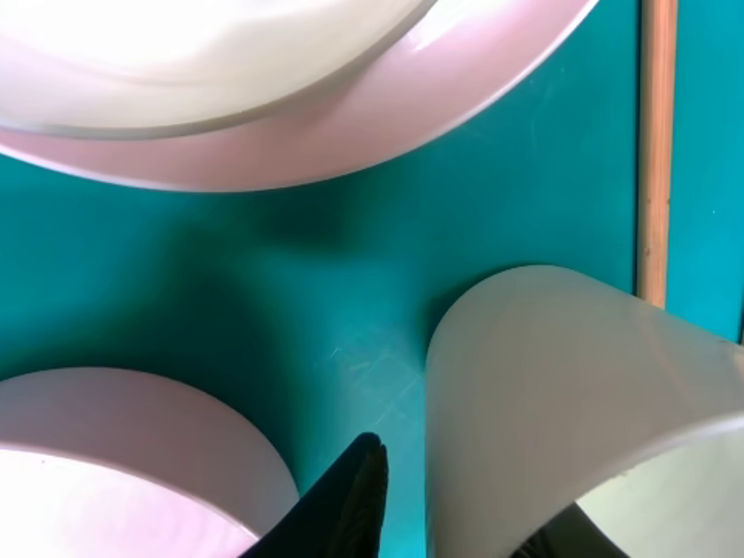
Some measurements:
* **fingertip-to-plate at column 479, row 41 lateral offset (mm; use signs: + is left):** -8
* **estimated depth of the plate at column 479, row 41 (mm):** 99
* **gripper-frame vertical shift to the plate at column 479, row 41 (mm; use signs: + is up):** 71
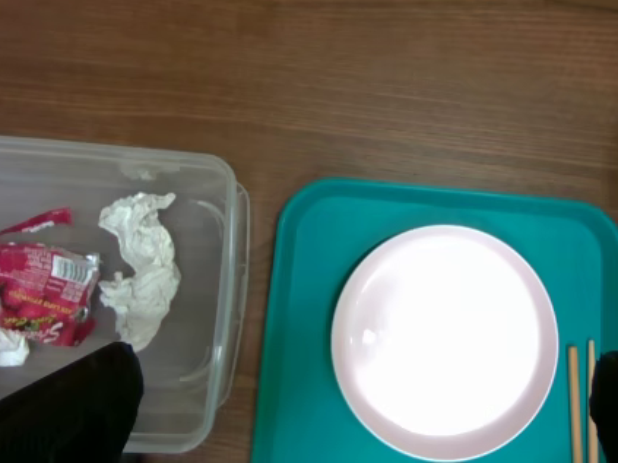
* **fingertip-to-round white plate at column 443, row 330 lateral offset (mm; use signs: + is left):** -64
* **estimated depth of the red shiny snack wrapper (mm):** 365
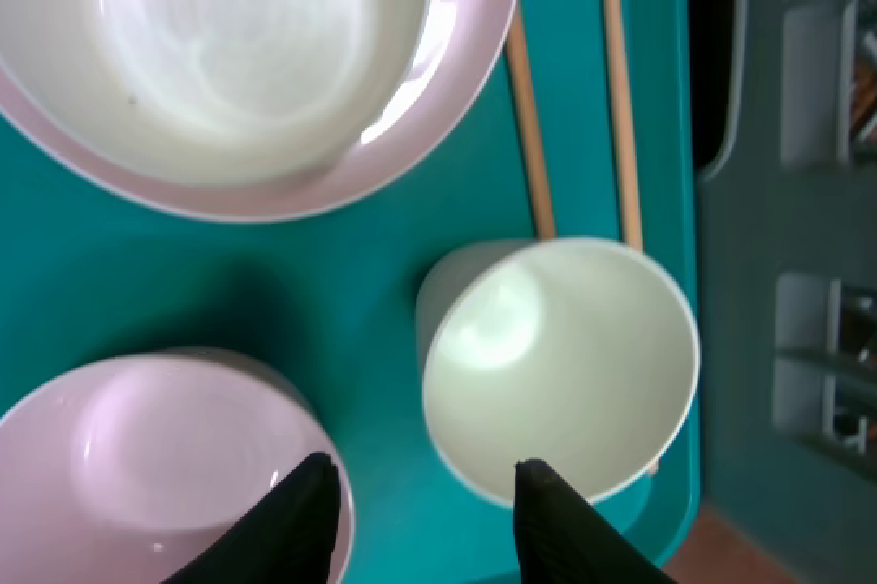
* **fingertip-to-teal tray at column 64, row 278 lateral offset (mm; positive means left):** 134
* **estimated depth of the teal tray (mm):** 193
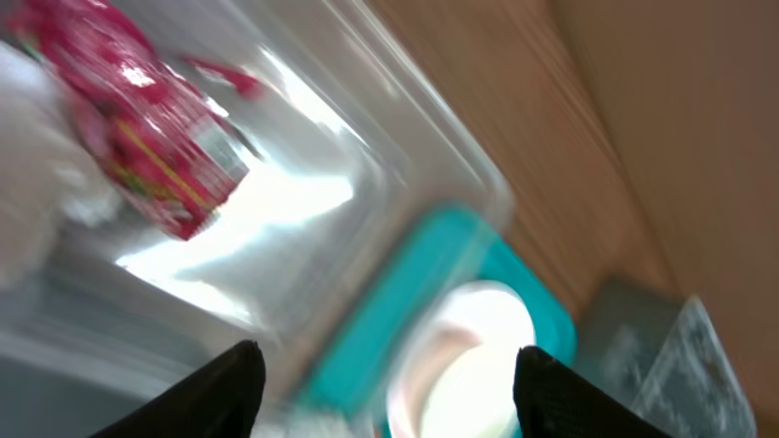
* **fingertip-to-teal tray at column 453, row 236 lateral offset (mm; use signs: + is left):** -58
* **estimated depth of the teal tray (mm):** 366
